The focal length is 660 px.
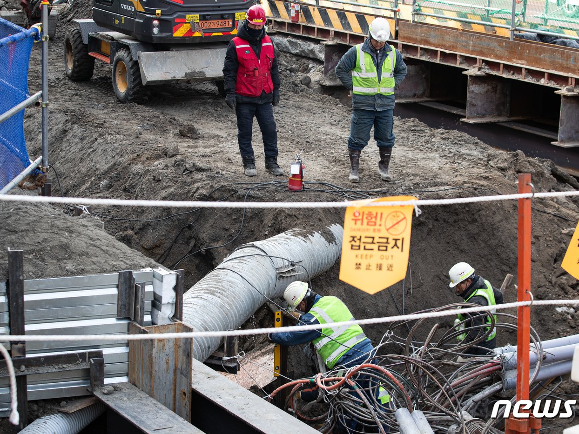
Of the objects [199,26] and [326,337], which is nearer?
[326,337]

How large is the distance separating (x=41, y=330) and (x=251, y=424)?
1.41 m

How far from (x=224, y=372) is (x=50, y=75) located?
11111 millimetres

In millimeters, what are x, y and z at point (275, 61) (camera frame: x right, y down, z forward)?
(-171, -1949, 8293)

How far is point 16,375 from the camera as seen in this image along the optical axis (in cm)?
391

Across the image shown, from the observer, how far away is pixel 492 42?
10.0 m

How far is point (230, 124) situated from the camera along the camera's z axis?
11.8m

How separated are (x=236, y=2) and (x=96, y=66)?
223 inches

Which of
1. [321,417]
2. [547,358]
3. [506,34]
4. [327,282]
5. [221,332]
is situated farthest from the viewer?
[506,34]

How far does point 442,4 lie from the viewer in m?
11.7

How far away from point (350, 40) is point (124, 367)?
10.5m

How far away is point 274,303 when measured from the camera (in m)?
6.21

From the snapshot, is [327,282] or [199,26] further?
[199,26]

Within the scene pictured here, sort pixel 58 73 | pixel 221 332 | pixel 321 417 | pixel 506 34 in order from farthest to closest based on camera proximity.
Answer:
pixel 58 73 > pixel 506 34 > pixel 321 417 > pixel 221 332

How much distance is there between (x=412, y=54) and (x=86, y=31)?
6.48 m

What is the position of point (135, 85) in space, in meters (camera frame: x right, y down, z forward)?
(-2.78, -2.36, 11.99)

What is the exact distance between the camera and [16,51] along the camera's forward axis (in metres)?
5.62

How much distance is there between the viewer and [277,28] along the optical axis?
53.0ft

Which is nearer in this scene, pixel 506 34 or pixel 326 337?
pixel 326 337

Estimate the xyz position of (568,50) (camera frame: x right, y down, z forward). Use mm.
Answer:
(3797, -2274, 8958)

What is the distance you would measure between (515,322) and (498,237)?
1.11 m

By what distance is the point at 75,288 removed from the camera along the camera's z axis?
409cm

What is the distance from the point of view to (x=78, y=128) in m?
11.2
